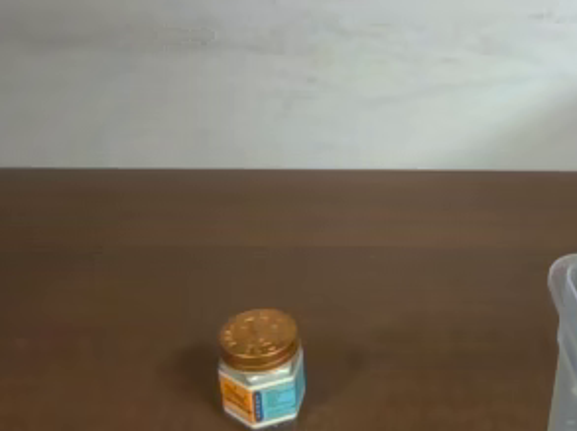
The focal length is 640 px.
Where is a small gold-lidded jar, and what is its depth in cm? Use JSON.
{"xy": [258, 339], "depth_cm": 32.4}
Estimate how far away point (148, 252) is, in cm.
49.4
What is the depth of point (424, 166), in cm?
64.0
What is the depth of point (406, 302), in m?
0.439
